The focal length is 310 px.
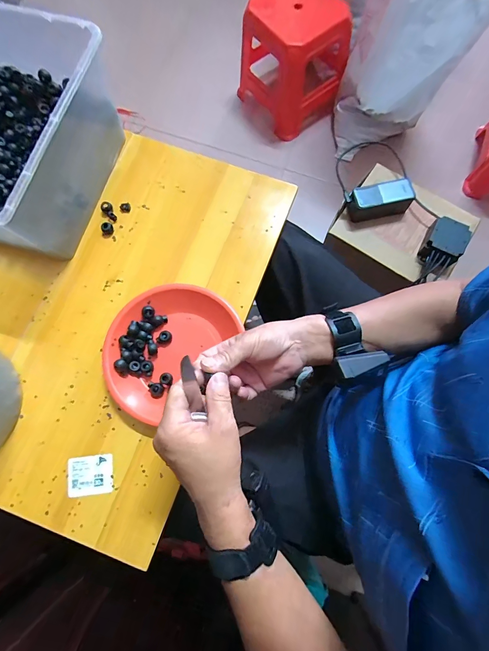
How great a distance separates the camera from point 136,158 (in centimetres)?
54.3

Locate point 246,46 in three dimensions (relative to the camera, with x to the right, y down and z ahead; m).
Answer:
(0.008, -0.834, 0.971)

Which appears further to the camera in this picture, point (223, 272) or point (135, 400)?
point (223, 272)

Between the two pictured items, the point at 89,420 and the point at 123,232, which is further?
the point at 123,232

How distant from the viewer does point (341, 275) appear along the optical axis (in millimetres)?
523

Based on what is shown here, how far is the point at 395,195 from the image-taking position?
0.65 meters

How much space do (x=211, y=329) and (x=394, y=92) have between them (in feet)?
3.03

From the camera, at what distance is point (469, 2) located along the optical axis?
2.118ft

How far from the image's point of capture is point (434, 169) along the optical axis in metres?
1.26

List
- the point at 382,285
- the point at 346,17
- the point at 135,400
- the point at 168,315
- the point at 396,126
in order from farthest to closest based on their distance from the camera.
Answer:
the point at 396,126 → the point at 346,17 → the point at 382,285 → the point at 168,315 → the point at 135,400

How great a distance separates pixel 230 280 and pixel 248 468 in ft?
0.95

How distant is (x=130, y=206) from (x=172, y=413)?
0.37m

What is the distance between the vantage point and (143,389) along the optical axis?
0.44m

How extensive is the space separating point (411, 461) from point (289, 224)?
0.40 metres

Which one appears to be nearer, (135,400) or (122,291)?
(135,400)

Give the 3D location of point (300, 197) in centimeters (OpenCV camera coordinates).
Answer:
(18.6, -41.8, 102.7)

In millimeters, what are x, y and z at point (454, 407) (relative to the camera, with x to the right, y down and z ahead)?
(182, 71, 252)

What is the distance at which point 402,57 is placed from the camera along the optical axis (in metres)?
0.78

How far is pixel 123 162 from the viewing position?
1.772 ft

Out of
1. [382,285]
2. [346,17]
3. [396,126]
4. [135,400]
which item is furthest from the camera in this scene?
[396,126]

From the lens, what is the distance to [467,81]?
3.241 ft

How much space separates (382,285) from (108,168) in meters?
0.56

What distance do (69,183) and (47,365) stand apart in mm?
275
